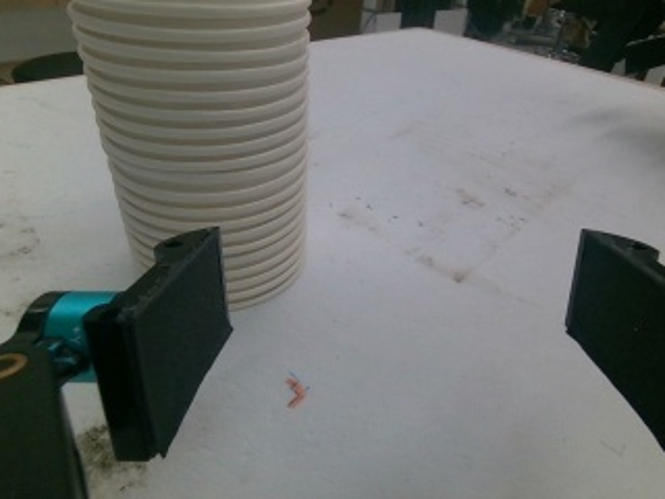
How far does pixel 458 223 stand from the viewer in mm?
239

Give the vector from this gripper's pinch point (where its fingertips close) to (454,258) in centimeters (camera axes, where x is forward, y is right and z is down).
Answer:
(10.1, 4.2, -0.3)

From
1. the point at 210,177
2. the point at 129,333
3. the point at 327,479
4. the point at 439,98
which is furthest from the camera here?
the point at 439,98

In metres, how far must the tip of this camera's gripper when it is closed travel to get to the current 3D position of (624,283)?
0.05

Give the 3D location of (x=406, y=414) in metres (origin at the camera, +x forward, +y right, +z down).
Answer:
(0.144, 0.024, 0.053)

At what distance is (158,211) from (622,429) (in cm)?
17.0

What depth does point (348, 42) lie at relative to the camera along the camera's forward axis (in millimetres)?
569

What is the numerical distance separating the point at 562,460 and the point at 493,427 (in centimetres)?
2.2

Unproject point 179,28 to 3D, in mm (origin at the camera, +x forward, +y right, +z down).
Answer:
(121, -40, -59)

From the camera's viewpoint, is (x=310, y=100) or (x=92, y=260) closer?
(x=92, y=260)

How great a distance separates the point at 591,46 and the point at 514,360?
3.11 meters

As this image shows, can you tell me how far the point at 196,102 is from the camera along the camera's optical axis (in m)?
0.13

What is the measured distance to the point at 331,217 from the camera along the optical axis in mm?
236

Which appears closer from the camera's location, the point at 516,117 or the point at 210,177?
the point at 210,177

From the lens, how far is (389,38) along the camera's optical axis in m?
0.60

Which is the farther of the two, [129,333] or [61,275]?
[61,275]

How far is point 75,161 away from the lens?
0.27 metres

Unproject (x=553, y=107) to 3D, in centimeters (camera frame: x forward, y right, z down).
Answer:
(41.8, 21.1, -13.6)

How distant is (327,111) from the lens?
1.192ft

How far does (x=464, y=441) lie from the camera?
0.450 feet

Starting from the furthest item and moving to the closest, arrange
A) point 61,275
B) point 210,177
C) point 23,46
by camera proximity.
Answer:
point 23,46 > point 61,275 > point 210,177

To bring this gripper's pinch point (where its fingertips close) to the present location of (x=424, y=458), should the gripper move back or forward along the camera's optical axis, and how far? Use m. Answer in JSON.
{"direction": "forward", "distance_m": 0.019}

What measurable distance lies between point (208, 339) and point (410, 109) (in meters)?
0.33

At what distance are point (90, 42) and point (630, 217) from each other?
278 millimetres

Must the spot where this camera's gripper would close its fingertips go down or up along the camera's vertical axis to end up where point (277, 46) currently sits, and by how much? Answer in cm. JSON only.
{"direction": "up", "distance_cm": 6.8}

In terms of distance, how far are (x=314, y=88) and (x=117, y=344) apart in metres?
0.38

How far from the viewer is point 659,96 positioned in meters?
0.48
